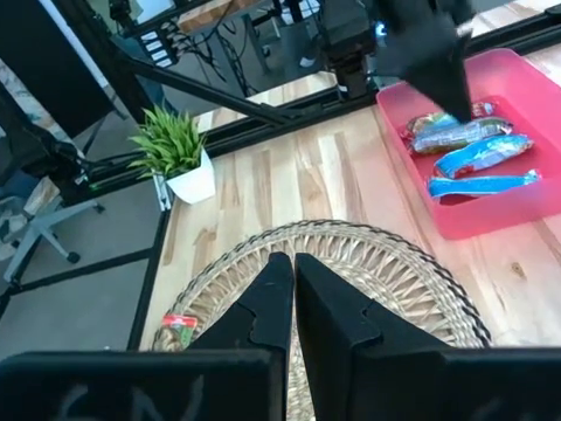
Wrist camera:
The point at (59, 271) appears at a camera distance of 2021 millimeters.
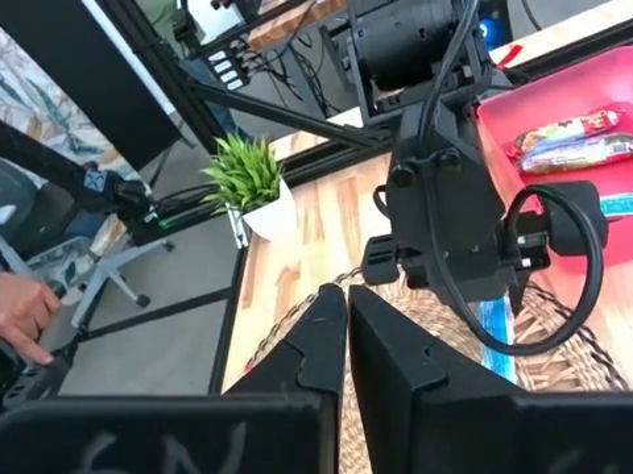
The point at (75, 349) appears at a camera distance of 2153 millimeters.
